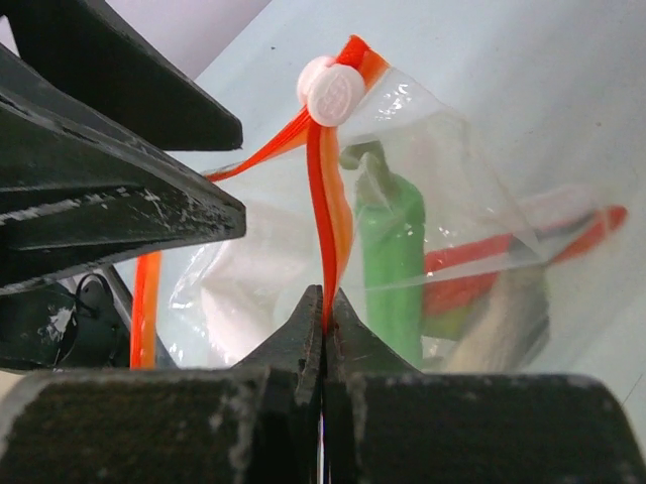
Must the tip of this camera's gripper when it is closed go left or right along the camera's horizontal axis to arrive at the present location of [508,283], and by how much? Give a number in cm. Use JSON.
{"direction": "right", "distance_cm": 15.7}

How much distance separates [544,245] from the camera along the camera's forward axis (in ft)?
1.205

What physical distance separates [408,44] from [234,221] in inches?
18.51

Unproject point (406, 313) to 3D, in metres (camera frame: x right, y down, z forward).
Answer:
(0.074, 0.063, 0.383)

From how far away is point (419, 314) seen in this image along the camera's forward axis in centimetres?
38.3

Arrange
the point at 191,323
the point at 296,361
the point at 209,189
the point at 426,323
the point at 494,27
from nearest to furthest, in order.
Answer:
the point at 296,361
the point at 209,189
the point at 426,323
the point at 191,323
the point at 494,27

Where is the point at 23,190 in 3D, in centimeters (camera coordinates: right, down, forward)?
(-8.4, -1.5, 12.1)

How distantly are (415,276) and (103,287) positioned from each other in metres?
0.378

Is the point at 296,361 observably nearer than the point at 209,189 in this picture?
Yes

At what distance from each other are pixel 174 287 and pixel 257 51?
0.385m

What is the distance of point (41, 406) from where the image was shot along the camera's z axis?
0.033 m

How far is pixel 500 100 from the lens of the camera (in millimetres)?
444

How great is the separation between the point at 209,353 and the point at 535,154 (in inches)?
14.26

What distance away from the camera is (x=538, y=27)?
46.3 cm

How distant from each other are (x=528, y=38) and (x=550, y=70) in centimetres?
5.2

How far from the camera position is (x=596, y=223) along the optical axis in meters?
0.358

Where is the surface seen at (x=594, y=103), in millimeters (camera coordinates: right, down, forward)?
(255, -130, 403)

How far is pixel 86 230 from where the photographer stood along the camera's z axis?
0.133 m

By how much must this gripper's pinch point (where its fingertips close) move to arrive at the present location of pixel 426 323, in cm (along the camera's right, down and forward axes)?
(9.0, 5.3, 22.9)

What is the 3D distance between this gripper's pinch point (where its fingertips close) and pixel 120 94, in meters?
0.112

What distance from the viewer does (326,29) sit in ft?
1.972

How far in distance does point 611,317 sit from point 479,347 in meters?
0.100

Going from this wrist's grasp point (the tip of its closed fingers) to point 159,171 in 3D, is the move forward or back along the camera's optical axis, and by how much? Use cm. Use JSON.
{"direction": "back", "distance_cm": 2.4}

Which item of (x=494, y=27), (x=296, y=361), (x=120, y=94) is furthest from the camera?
(x=494, y=27)

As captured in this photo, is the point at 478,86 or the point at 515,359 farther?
the point at 478,86

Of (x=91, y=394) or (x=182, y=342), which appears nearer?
(x=91, y=394)

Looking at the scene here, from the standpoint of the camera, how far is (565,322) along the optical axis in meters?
0.337
